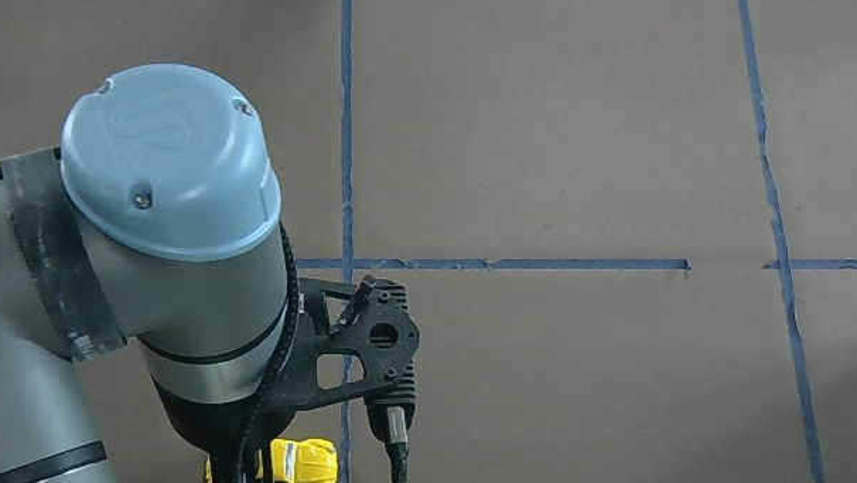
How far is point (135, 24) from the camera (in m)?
0.99
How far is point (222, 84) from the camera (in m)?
0.37
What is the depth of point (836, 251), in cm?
90.5
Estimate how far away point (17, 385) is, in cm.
36.5
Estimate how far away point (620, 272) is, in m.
0.90
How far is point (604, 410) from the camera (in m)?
0.85
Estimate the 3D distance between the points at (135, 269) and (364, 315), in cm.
15.3
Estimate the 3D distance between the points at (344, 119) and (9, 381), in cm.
64.8
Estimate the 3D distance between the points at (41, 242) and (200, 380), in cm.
11.5
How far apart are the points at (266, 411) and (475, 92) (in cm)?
59.7
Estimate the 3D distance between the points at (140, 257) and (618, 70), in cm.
73.7
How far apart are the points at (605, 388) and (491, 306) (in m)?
0.12
